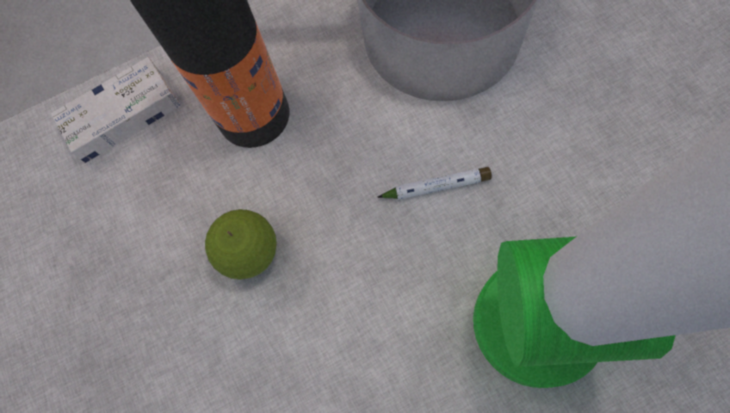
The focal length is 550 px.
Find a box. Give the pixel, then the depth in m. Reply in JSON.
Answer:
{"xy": [114, 110], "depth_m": 0.646}

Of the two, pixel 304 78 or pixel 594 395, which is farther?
pixel 304 78

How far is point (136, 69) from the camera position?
0.663 meters

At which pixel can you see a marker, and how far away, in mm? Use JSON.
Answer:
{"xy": [438, 183], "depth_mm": 605}

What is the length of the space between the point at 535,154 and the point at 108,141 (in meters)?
0.496

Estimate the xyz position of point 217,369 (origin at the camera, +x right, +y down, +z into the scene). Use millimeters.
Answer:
(-152, 168, 570)

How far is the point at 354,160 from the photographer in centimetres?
63.7

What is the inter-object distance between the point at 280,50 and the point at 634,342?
51.7 cm

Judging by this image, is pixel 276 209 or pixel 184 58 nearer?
pixel 184 58

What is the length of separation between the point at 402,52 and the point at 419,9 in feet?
0.476

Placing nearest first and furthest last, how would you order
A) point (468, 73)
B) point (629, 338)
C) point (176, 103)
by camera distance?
point (629, 338) → point (468, 73) → point (176, 103)

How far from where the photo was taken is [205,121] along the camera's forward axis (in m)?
0.668

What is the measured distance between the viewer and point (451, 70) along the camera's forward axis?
0.591 meters

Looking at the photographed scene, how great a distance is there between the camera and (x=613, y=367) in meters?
0.544

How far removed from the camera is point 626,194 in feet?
1.971

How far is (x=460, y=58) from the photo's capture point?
0.569 m

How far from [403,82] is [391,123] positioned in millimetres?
49

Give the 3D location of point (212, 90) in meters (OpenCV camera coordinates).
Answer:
(-0.147, -0.111, 0.532)

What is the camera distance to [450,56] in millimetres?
565
